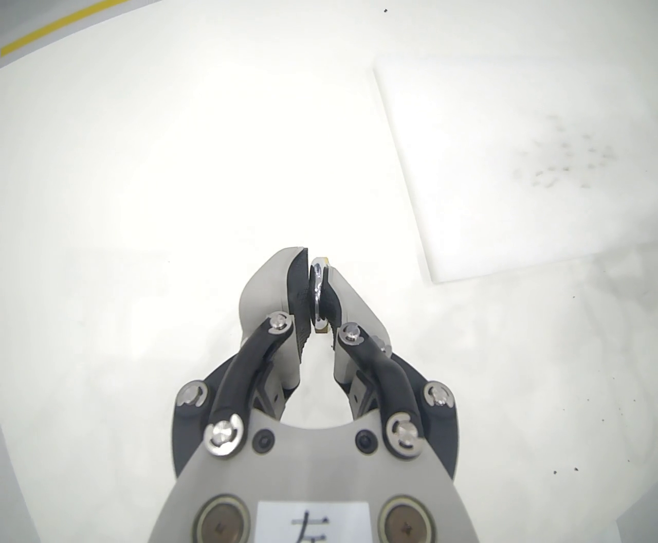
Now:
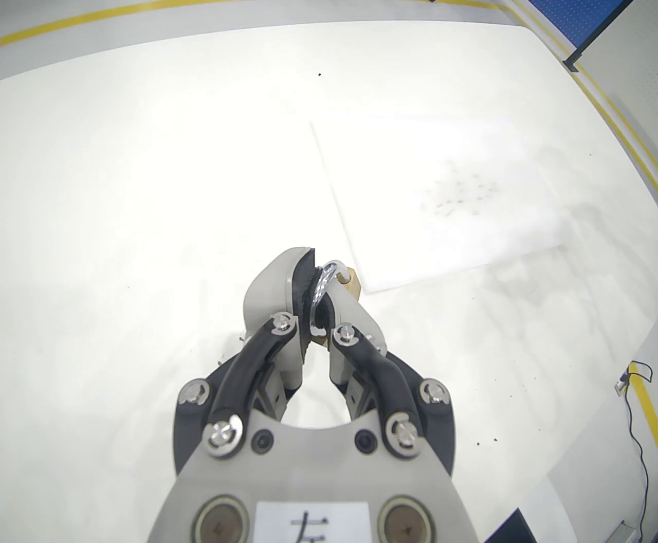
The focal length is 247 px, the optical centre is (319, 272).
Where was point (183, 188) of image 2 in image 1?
[225, 153]
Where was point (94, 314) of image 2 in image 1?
[136, 288]
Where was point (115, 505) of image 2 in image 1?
[150, 483]
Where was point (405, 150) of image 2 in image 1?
[495, 101]
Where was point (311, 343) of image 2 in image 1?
hidden
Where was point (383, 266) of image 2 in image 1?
[458, 249]
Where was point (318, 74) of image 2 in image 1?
[385, 10]
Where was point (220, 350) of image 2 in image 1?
hidden
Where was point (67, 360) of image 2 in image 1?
[109, 333]
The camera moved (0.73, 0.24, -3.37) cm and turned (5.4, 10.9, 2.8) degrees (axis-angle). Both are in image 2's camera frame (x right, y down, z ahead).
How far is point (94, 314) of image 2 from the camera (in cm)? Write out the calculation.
Same point in image 1: (136, 288)
Lens distortion: too large to triangulate
Estimated depth ≈ 17.8 cm
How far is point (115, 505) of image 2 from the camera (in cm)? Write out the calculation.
Same point in image 1: (150, 483)
Lens distortion: too large to triangulate
Estimated depth ≈ 15.2 cm
